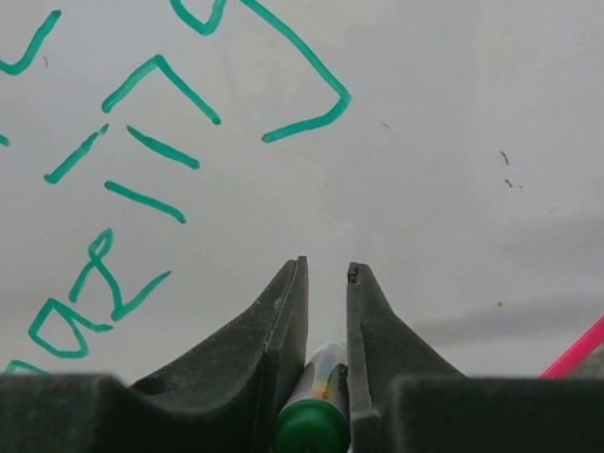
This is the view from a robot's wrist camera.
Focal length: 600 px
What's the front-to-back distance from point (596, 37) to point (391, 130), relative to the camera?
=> ~2.2 cm
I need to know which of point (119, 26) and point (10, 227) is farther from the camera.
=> point (10, 227)
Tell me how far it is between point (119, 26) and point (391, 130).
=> ~8.4 cm
